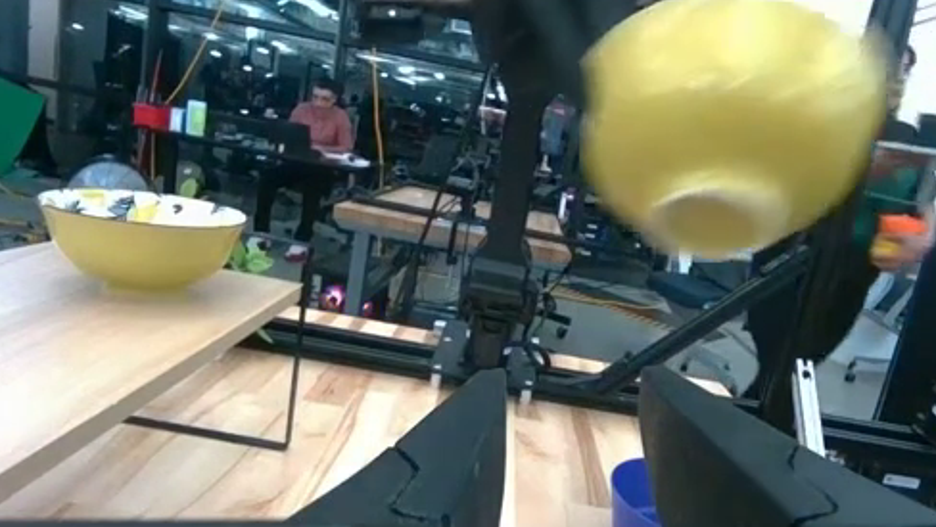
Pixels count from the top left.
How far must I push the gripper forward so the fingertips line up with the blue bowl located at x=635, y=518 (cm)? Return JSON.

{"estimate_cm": 29.2}

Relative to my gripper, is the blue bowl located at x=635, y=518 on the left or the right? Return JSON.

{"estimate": "right"}

